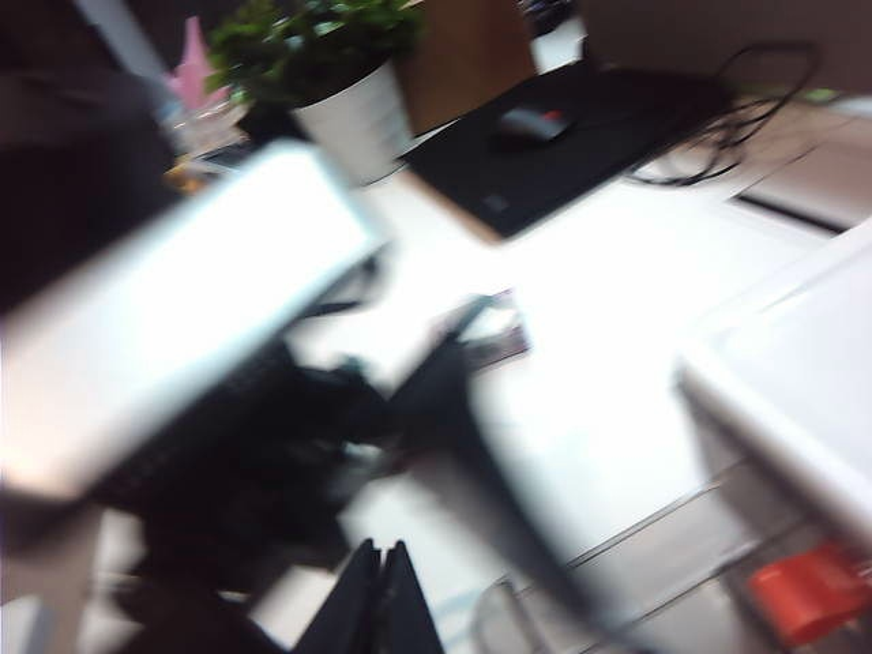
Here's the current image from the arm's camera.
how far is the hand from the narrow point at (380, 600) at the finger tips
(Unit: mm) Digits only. 7
